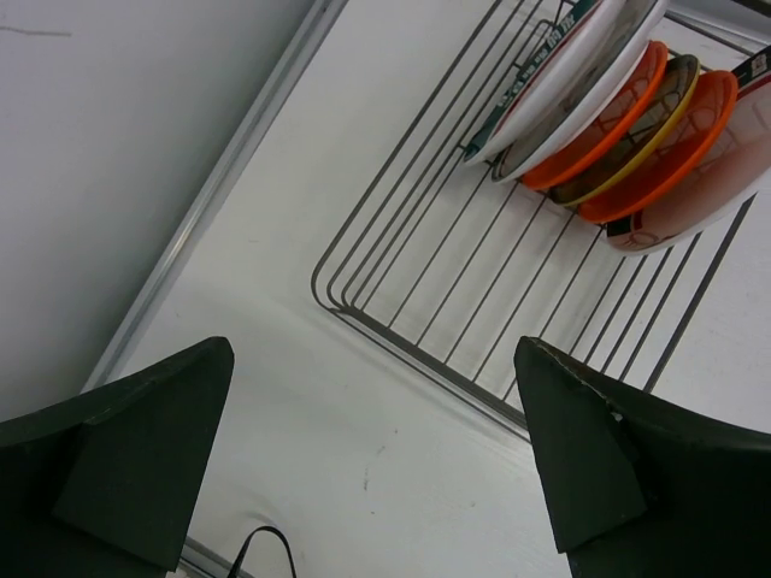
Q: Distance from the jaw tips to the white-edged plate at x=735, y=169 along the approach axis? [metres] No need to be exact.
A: 0.17 m
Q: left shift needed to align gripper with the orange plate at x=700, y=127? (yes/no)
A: No
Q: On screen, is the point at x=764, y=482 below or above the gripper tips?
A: Below
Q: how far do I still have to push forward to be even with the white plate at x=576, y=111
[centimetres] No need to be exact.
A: 20 cm
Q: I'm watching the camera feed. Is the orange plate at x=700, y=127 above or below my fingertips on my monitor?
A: Above
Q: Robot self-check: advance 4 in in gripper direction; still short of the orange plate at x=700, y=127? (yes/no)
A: Yes
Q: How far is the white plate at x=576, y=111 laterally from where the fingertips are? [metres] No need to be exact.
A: 0.13 m right
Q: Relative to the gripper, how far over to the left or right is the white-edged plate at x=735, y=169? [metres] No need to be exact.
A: 0.23 m right
